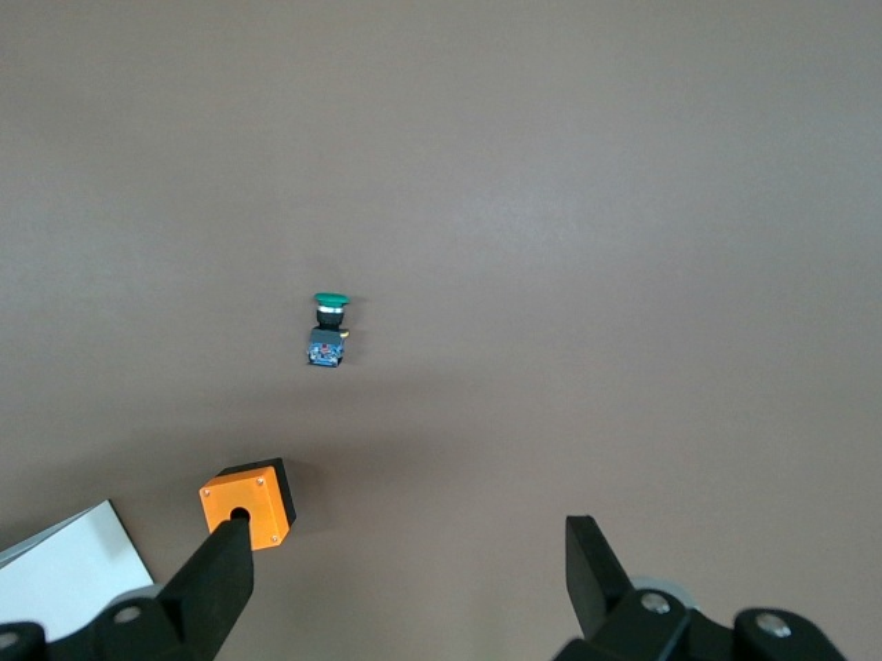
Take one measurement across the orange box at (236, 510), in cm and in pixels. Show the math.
Actual size ≈ 8.7 cm
Edge pixels: (206, 517), (289, 498)
Apparent size = sqrt((289 - 206)^2 + (517 - 498)^2) = 85 px
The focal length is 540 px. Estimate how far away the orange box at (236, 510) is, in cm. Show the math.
Depth = focal length * actual size / apparent size = 540 * 8.7 / 85 = 55.3 cm
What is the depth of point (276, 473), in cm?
59.7
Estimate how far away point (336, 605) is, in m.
0.636
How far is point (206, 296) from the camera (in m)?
0.601
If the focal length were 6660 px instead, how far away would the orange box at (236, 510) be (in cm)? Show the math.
Depth = focal length * actual size / apparent size = 6660 * 8.7 / 85 = 681.7 cm
